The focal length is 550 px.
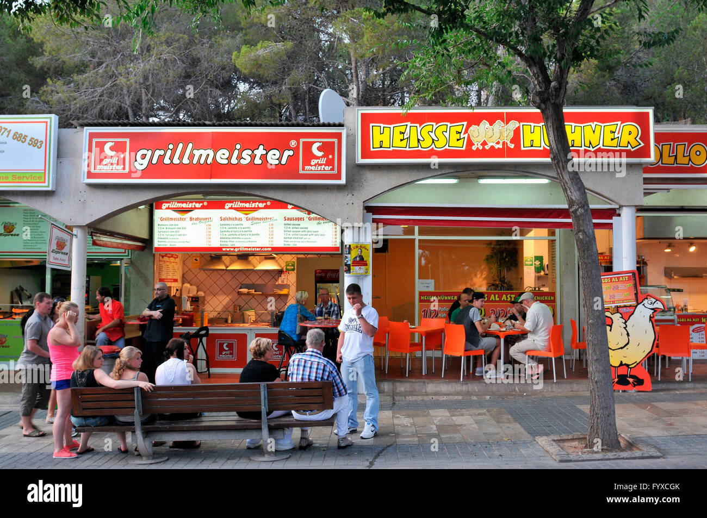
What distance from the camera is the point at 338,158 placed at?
8688 mm

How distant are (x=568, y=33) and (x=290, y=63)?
13.9 m

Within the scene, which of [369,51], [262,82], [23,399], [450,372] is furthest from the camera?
[262,82]

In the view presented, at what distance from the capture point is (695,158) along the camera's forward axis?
9.51m

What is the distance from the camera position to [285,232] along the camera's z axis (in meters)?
10.8

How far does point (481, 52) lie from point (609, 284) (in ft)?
13.2

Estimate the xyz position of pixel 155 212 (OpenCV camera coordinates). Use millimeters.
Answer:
(-3953, -922, 11008)

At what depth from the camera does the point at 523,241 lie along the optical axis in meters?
12.1

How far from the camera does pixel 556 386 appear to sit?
29.0 feet

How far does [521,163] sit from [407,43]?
260cm

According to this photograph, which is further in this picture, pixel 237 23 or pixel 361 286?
pixel 237 23

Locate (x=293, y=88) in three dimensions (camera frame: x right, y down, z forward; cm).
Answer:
(-201, -573, 1859)

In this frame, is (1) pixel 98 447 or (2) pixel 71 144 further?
(2) pixel 71 144

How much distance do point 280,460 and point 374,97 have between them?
15460 millimetres

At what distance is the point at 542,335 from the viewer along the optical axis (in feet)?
29.5

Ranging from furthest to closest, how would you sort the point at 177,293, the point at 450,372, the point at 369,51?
the point at 369,51, the point at 177,293, the point at 450,372

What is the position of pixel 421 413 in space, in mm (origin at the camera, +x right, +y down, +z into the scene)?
(950, 2158, 7684)

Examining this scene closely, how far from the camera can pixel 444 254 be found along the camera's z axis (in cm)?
1225

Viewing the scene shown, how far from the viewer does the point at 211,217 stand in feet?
35.8

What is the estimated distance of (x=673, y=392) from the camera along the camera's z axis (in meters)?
8.66

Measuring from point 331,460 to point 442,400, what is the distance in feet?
10.8

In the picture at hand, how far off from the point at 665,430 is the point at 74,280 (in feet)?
28.0

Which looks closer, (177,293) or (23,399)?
(23,399)
